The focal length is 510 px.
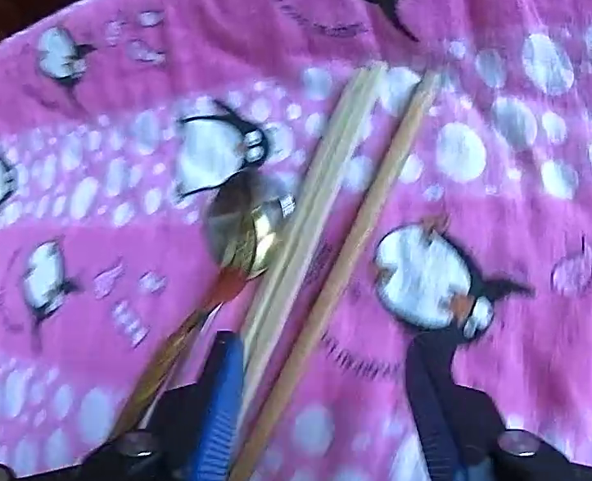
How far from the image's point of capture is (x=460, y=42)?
0.181m

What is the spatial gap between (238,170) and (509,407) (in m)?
0.145

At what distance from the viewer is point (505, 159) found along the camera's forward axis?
16.6 centimetres

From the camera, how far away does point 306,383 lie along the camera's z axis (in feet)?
0.528

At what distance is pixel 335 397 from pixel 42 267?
0.577ft

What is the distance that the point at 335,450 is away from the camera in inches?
5.78

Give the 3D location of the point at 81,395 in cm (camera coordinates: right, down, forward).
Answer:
(-9.2, 6.7, 19.7)

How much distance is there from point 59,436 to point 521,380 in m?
0.184

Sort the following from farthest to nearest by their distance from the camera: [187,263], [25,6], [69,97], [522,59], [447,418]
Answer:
[25,6] → [69,97] → [187,263] → [522,59] → [447,418]

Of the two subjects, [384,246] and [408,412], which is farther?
[384,246]

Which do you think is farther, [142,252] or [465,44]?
[142,252]

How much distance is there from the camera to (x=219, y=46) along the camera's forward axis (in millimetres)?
225

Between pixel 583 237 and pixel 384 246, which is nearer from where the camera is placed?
pixel 583 237

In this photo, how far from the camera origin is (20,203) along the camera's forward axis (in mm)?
284

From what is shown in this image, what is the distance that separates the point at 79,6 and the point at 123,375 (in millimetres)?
216

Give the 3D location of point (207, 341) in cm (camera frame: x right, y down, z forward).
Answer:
(-3.2, 3.7, 18.1)

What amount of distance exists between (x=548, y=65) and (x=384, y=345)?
0.391 feet

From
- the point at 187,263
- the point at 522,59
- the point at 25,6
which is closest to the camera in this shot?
the point at 522,59

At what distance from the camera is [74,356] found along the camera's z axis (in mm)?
209

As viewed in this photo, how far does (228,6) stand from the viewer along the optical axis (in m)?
0.217

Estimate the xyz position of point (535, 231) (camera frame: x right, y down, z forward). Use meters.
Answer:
(0.078, -0.002, 0.152)

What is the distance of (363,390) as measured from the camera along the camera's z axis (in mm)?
152
